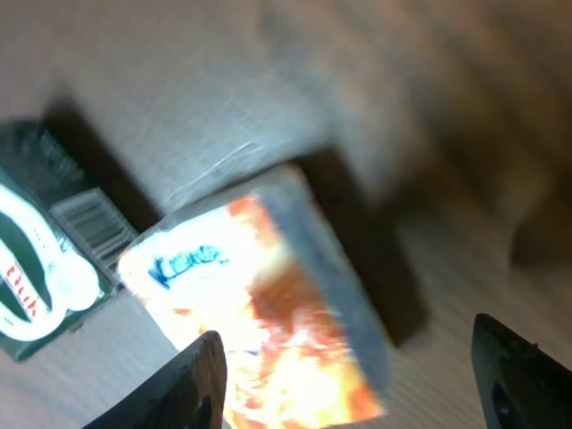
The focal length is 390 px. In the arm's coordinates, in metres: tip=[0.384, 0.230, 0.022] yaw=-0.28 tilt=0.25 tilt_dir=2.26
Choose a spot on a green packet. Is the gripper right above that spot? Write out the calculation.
Green packet: at (45, 231)
Where the gripper would land: (341, 333)
Error right in the image ~ -0.089 m
Error up in the image ~ 0.022 m
Image right, in the arm's axes = (cos(yaw), sin(yaw)) = (cos(-0.28), sin(-0.28)) = (0.961, -0.276)
Image up, in the arm's axes = (-sin(yaw), cos(yaw)) = (0.276, 0.961)
Move = error right * image right + error up * image up = -0.089 * (0.961, -0.276) + 0.022 * (0.276, 0.961) = (-0.079, 0.046) m
Goal = tip + move = (0.384, 0.230) + (-0.079, 0.046) = (0.305, 0.276) m
Distance to move = sqrt((-0.079)**2 + 0.046**2) = 0.091 m
Lined up (within 0.02 m)? 0.091 >= 0.02, so no
